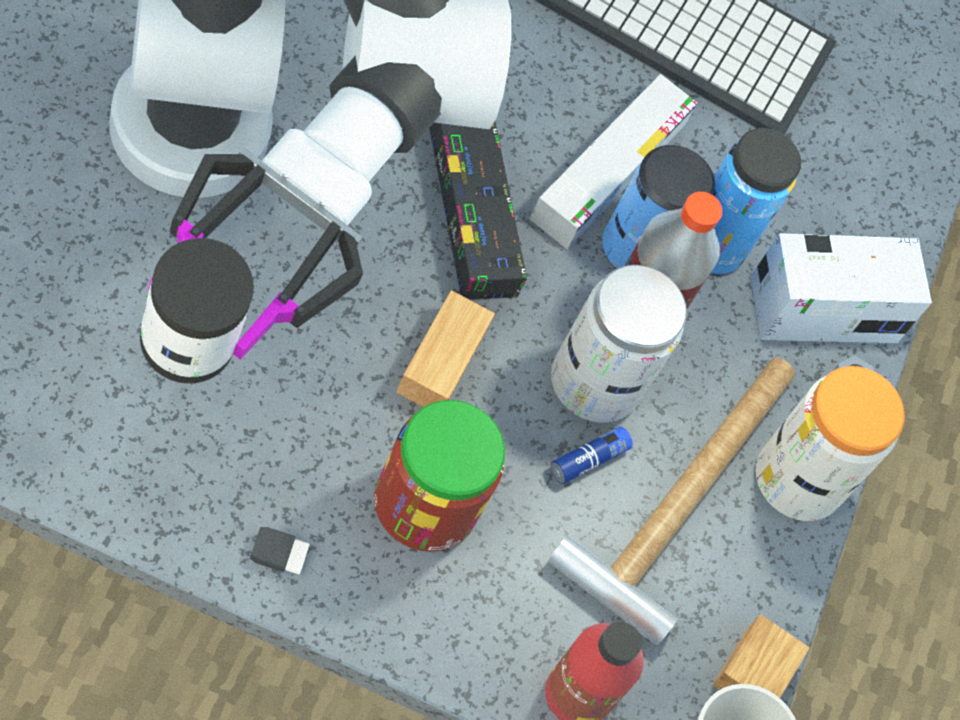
If I'm looking through this camera, how far away is the bottle seen at (595, 672) (meters)? Number only. 1.62
Which has the larger depth value, point (361, 131) or point (377, 178)? point (377, 178)
Find the distance between the block seen at (445, 351) and the camera. Answer in meters. Number only. 1.78
How far from the block seen at (445, 351) is the bottle seen at (595, 672) (meters)? Number only. 0.31
Guess how far the hammer seen at (670, 514) is from the lens. Answer in meters. Number only. 1.77
How far into the scene is point (218, 4), counting from the camera (meters)? Number only. 1.68
